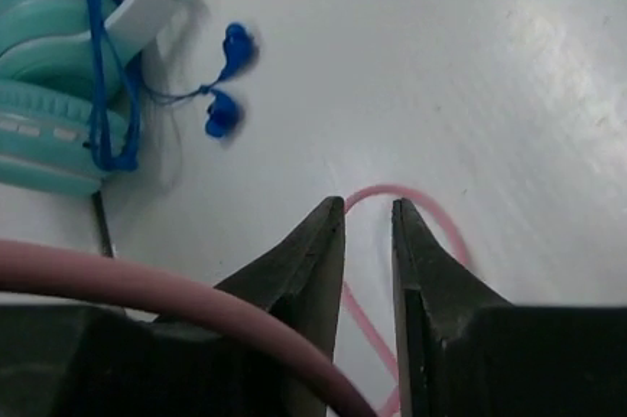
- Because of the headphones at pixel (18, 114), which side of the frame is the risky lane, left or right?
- Left
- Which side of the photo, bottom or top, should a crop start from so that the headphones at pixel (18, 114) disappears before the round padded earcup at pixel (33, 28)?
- Bottom
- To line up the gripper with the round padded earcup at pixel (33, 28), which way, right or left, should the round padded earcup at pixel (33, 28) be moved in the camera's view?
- Right
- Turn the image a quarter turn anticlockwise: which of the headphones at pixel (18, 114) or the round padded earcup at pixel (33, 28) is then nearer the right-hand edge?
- The headphones
